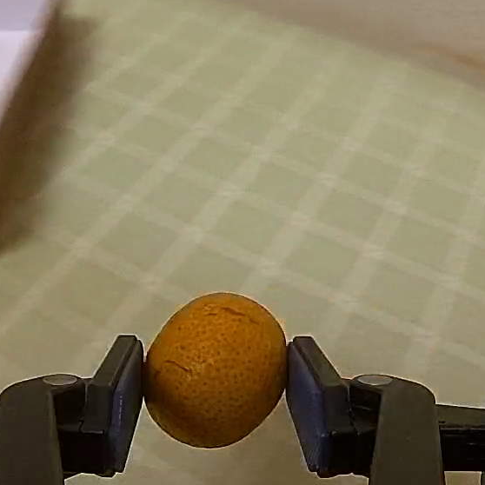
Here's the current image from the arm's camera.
Question: Give me the width of the fruit seen at (214, 365), please. I need it in centimeters. Round it. Format: JSON
Answer: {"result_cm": 3}

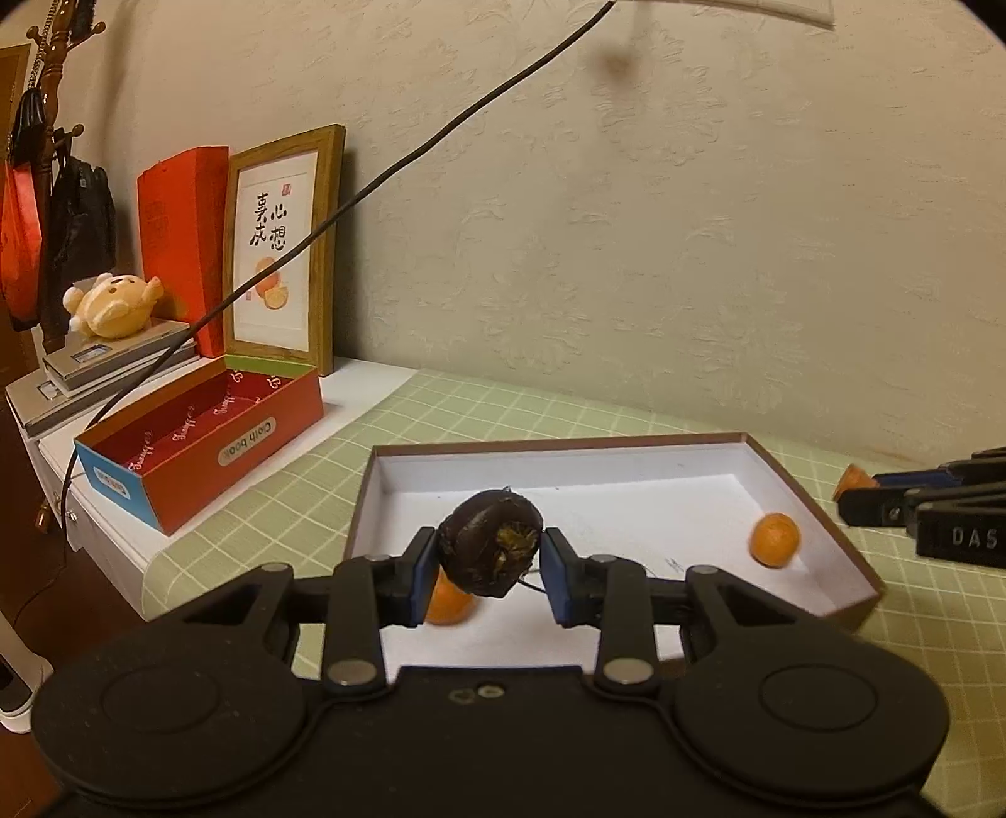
Question: Give me the width of the dark brown fruit seen at (487, 540), please. I need it in centimeters. Round it. Format: JSON
Answer: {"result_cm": 3}

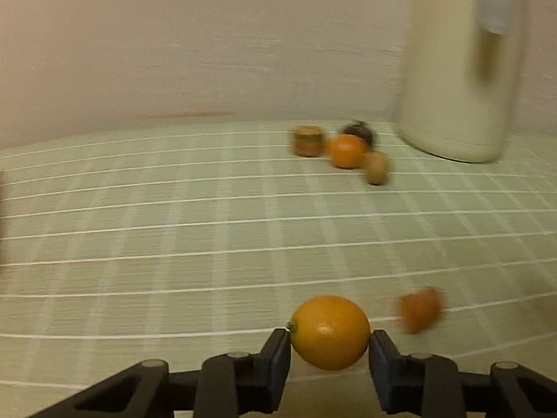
Question: Give me the width of the small orange fruit seen at (330, 329), please. I need it in centimeters. Round it. Format: JSON
Answer: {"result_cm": 3}

